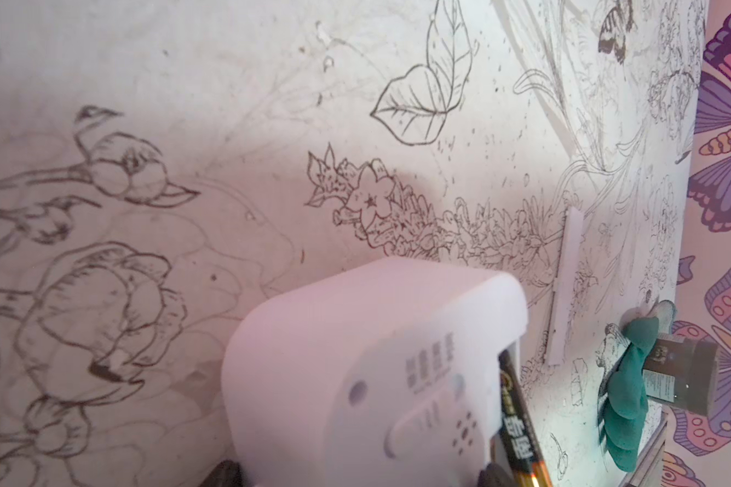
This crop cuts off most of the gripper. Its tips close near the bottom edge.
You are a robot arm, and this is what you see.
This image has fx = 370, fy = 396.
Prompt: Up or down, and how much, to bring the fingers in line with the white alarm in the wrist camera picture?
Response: Up 45 mm.

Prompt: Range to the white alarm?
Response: 65 mm.

